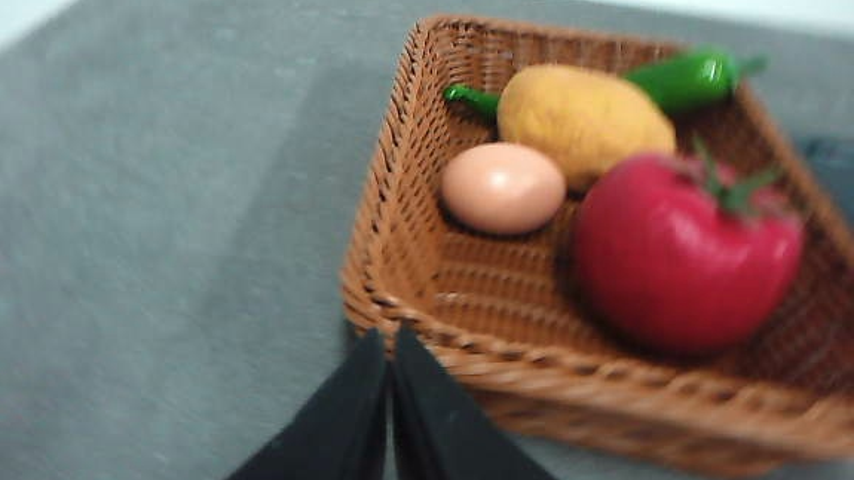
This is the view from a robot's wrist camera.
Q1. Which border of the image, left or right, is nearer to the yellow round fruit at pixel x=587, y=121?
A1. right

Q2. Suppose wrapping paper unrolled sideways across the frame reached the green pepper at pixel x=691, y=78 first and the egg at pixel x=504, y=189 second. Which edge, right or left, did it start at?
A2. right

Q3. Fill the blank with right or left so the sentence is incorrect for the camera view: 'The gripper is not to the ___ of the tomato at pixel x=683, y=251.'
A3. left

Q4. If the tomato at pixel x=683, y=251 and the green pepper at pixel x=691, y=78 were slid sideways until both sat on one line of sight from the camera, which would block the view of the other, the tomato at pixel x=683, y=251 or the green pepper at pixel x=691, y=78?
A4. the tomato

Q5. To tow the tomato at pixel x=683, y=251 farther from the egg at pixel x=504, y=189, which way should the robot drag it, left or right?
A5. right

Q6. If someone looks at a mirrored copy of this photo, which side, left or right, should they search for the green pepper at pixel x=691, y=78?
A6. left

